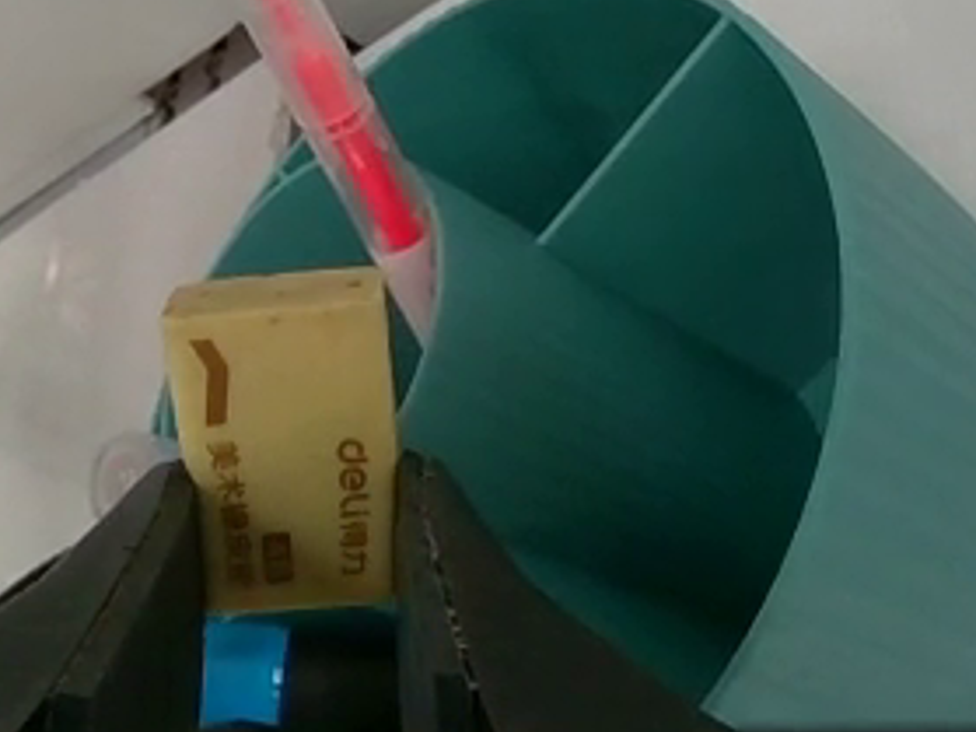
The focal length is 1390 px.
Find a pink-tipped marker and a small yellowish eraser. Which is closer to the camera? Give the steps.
Pink-tipped marker: pixel (302, 47), depth ~ 17.0 cm
Small yellowish eraser: pixel (281, 362), depth ~ 13.6 cm
Depths: 13.6 < 17.0
Answer: small yellowish eraser
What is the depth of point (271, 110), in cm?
47.6
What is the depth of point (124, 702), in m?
0.096
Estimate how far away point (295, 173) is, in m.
0.217
